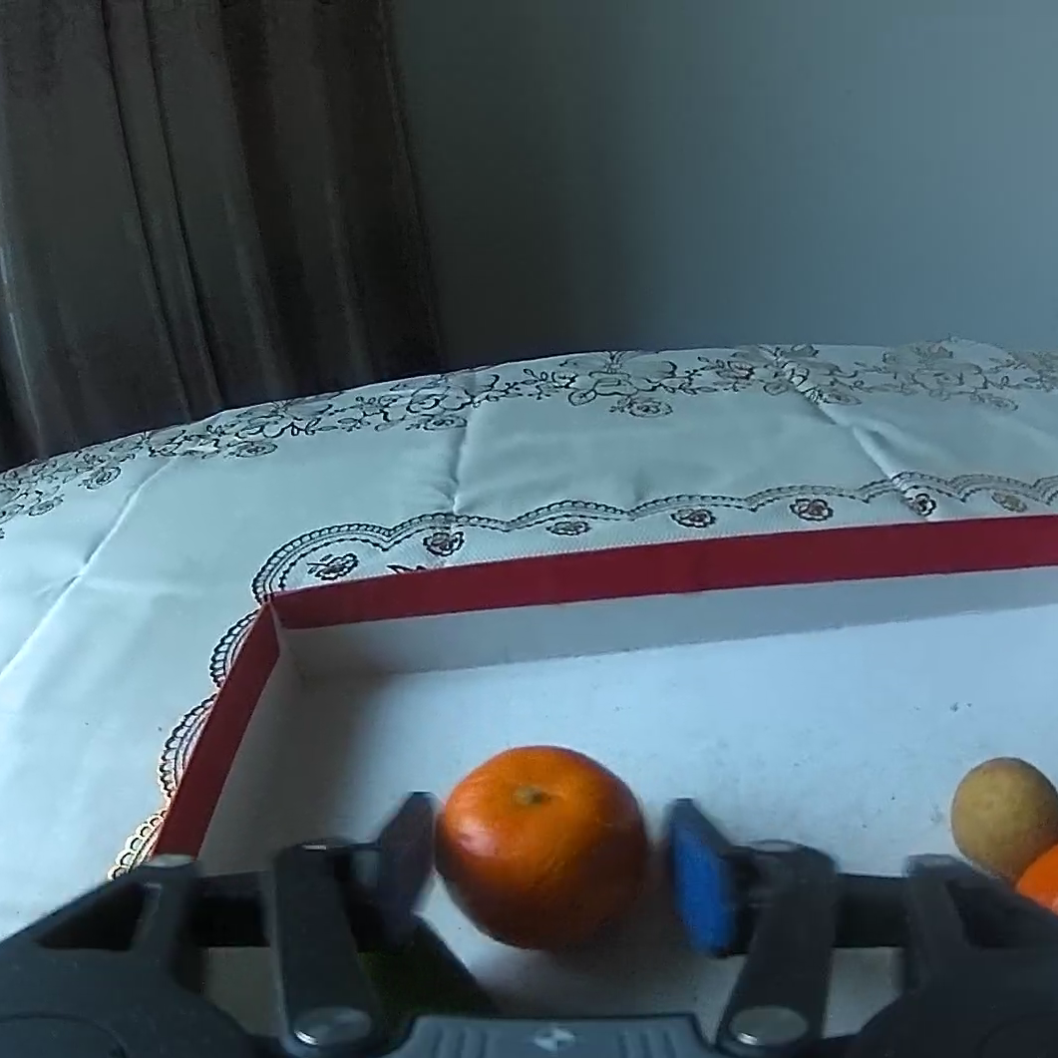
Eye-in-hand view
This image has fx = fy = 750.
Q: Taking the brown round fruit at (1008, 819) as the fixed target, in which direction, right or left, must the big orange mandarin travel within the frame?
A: right
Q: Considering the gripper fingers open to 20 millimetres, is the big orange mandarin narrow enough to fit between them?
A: No.
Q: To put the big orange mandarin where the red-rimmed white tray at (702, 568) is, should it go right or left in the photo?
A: right
